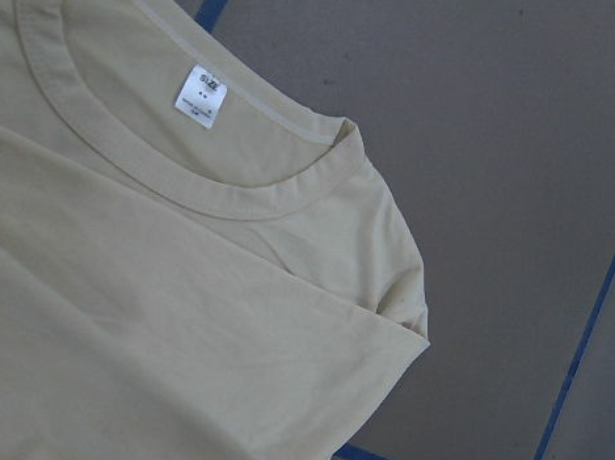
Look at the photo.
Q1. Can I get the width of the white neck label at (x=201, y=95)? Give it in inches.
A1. My estimate is 0.8 inches.

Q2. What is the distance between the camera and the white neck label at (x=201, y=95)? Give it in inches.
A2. 11.9 inches, roughly.

